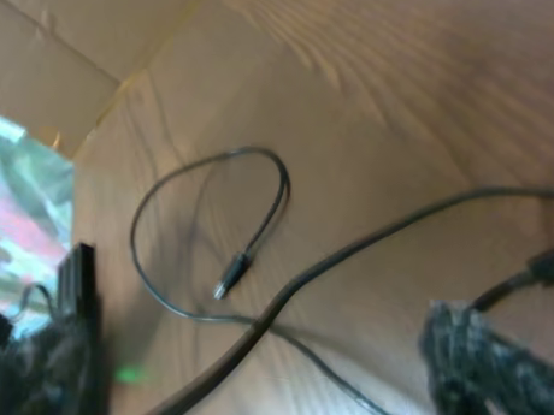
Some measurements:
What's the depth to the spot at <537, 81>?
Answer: 246 millimetres
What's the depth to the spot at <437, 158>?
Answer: 267 millimetres
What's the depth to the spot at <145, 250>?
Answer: 462 millimetres
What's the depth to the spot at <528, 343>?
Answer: 195 millimetres
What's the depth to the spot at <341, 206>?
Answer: 302 millimetres
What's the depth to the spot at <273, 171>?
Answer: 370 millimetres
